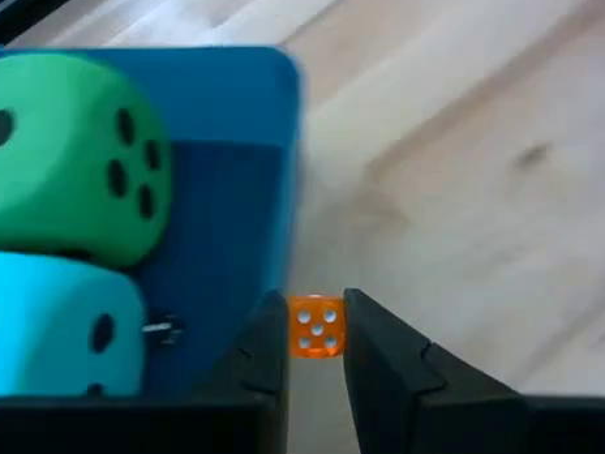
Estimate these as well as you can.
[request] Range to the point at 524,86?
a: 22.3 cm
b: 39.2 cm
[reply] a
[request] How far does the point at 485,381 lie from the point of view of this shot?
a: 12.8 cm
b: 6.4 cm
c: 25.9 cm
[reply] b
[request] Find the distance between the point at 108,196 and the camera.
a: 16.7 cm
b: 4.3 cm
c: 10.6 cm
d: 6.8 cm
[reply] a
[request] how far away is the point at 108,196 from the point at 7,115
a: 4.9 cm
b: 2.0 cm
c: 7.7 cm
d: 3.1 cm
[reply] a
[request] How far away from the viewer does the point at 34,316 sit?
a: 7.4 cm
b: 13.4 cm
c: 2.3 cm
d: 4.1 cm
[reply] b
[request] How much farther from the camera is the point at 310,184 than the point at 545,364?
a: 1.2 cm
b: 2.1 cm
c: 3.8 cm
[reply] c
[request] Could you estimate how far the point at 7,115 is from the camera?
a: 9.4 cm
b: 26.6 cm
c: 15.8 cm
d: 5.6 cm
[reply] c
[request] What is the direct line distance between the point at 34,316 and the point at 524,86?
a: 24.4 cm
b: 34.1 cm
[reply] a
